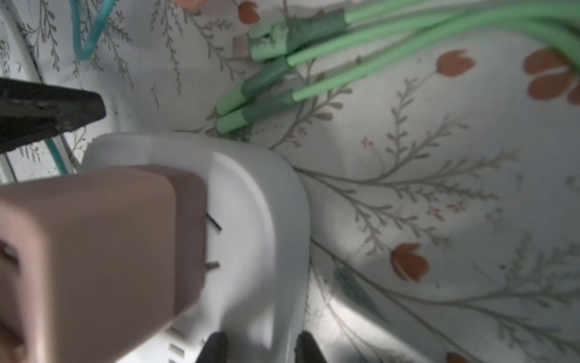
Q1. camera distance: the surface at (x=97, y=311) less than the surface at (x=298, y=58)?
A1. yes

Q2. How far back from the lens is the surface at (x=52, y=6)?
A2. Looking through the camera, the surface at (x=52, y=6) is about 159 millimeters away.

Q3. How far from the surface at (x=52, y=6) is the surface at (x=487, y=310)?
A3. From the surface at (x=487, y=310) to the surface at (x=52, y=6) it is 240 millimeters.

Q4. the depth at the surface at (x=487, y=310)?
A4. Along the camera's viewing axis, the surface at (x=487, y=310) is 91 millimeters out.

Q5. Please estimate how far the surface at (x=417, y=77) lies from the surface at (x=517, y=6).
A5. The distance from the surface at (x=417, y=77) to the surface at (x=517, y=6) is 25 millimeters.

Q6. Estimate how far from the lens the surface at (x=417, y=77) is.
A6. The camera sees the surface at (x=417, y=77) at a depth of 90 millimeters.

